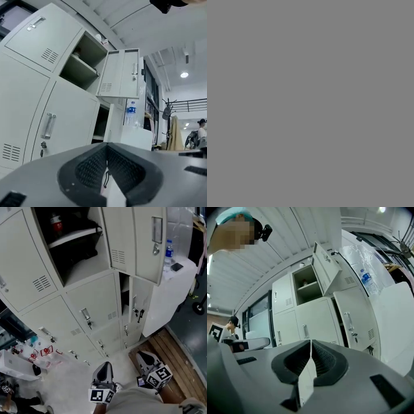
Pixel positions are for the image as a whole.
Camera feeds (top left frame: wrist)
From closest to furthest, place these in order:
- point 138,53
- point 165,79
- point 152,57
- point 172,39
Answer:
point 138,53 < point 172,39 < point 152,57 < point 165,79

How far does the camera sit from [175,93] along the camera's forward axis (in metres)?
5.248

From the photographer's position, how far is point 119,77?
1.725ft

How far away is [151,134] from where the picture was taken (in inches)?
33.75

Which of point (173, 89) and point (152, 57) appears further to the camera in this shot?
point (173, 89)

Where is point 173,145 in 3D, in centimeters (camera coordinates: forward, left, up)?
(112.0, -114.5, -68.9)

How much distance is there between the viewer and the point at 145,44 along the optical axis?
127.4 centimetres

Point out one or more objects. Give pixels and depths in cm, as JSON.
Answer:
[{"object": "open door", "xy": [119, 73], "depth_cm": 53.9}]

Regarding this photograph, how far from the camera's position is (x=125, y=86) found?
1.611 feet

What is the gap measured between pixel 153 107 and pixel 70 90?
4618mm

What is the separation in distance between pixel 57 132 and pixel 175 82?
749.1cm

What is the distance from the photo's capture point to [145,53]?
1.372 m

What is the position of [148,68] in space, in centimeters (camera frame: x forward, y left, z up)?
(428.1, -245.7, 190.5)

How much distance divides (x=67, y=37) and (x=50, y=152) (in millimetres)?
604

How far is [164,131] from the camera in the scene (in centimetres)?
477.7

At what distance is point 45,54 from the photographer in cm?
32.8

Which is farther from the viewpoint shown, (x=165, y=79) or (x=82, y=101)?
(x=165, y=79)

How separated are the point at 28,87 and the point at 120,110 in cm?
61.6
